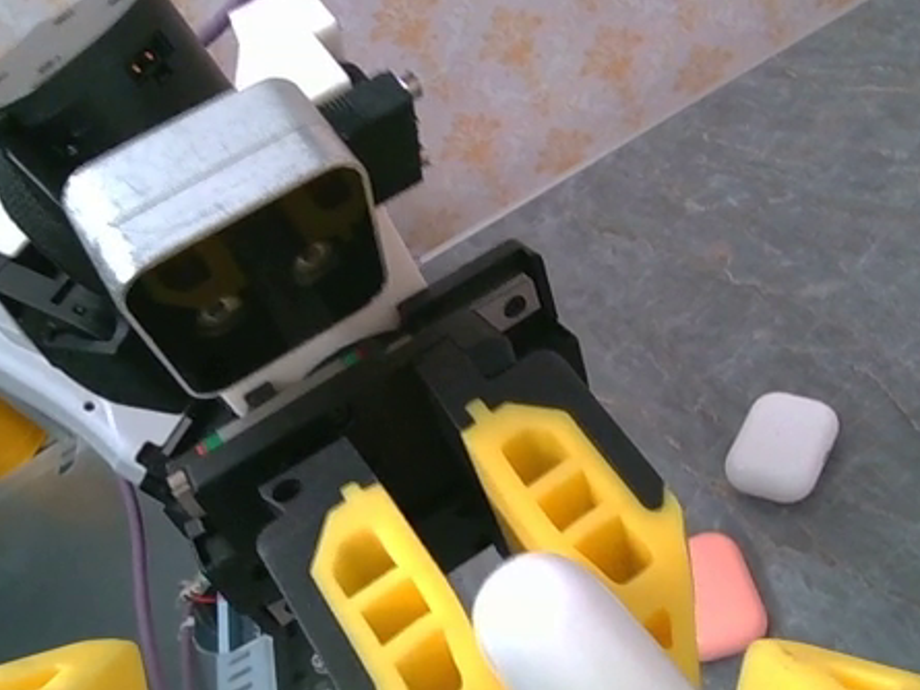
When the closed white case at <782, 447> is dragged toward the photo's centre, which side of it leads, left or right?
left
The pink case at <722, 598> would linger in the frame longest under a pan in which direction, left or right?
right
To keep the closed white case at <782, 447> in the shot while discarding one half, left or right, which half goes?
left
